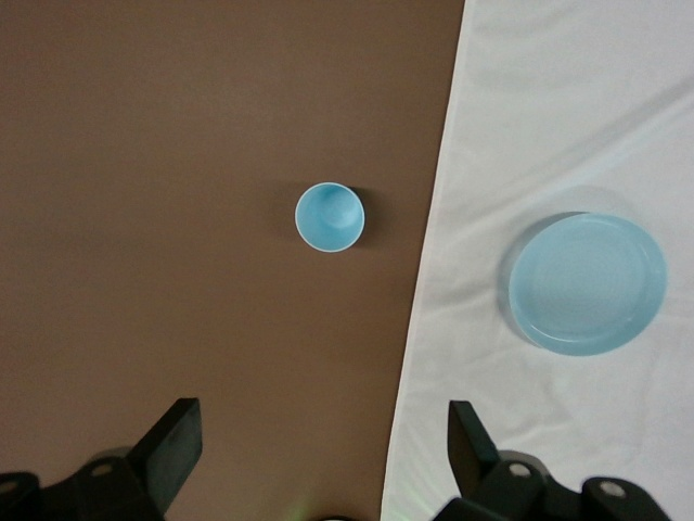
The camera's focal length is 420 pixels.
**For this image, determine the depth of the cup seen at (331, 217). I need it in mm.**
around 526 mm

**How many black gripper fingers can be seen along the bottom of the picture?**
There are two black gripper fingers.

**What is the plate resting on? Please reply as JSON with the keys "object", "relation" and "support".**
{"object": "plate", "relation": "on", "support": "white cloth"}

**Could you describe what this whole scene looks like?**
A brown surface fills the left side, and a white, slightly wrinkled cloth covers the right. A small light blue cup sits on the brown area and a light blue plate rests on the cloth. Two black gripper fingers reach in from the bottom edge.

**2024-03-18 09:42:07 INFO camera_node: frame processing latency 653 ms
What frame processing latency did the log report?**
The log reported a frame processing latency of 653 ms.

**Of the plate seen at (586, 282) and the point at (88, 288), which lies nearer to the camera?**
the plate seen at (586, 282)

